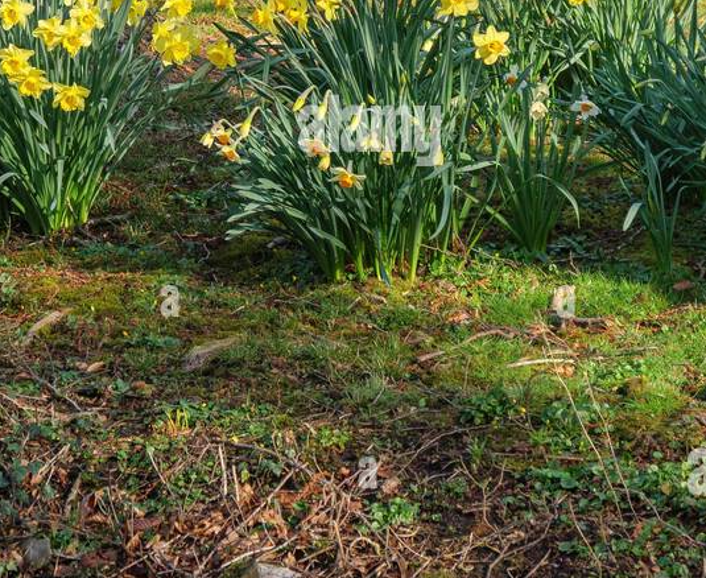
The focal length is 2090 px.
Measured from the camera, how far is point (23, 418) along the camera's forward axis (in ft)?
18.7

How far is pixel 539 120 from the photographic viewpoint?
278 inches

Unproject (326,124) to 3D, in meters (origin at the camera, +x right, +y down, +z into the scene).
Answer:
(-0.08, -0.48, 6.11)

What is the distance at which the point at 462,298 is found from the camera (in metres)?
6.31

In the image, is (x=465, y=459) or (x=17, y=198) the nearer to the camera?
(x=465, y=459)

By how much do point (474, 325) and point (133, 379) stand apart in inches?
39.8

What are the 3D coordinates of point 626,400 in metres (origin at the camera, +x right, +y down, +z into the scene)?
(0.74, 0.30, 5.67)

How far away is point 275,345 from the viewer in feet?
19.8

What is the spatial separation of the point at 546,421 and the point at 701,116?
4.45 feet

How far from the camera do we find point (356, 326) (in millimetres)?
6133

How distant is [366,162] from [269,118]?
319 millimetres

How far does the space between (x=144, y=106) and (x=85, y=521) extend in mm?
2333

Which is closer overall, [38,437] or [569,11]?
[38,437]

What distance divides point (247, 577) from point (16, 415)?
0.98 m

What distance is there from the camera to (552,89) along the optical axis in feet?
23.7

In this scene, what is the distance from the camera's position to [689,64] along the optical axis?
672cm

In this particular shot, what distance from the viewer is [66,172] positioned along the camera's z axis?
6.69m

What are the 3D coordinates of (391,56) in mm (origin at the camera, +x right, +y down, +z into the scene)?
(115, -702, 6271)

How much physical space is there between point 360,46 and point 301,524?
166cm

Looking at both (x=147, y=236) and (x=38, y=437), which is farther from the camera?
(x=147, y=236)

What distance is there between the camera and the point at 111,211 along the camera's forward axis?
7.04m
